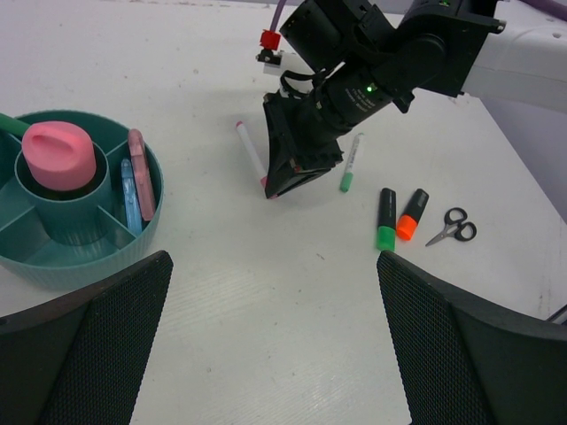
**With 12 o'clock as straight ahead, which is closer to the direction of the green highlighter @ (386,210) for a viewer in front of the camera looking back at it: 3 o'clock or 9 o'clock?**
9 o'clock

**Going to the orange highlighter @ (408,221) and then back again, does the gripper move leftward first, in the camera's view?**
no

**Should a centred tool travel away from or towards the left side of the frame to grab the green highlighter @ (386,210)?**
away from

